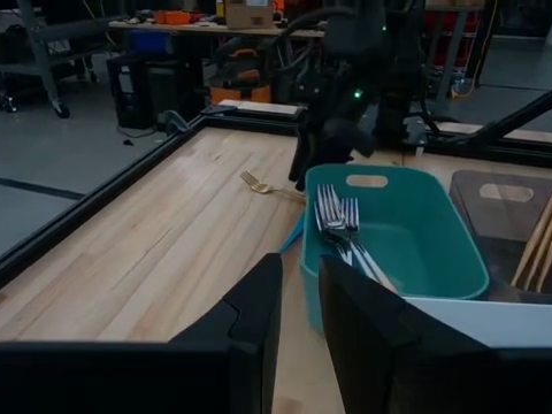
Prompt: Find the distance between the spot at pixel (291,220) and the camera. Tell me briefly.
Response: 0.48 meters from the camera.

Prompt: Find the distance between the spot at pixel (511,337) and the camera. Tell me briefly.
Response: 0.25 meters from the camera.

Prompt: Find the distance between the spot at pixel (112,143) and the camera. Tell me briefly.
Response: 2.83 meters from the camera.

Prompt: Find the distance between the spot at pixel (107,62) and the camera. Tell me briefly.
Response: 2.96 meters from the camera.

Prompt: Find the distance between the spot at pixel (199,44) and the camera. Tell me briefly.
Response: 3.11 meters from the camera.

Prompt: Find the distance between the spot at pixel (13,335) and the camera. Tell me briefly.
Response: 0.32 meters from the camera.

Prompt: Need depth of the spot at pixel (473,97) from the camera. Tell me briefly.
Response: That's 3.47 meters.

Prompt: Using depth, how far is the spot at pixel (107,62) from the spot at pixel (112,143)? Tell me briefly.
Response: ~0.69 meters

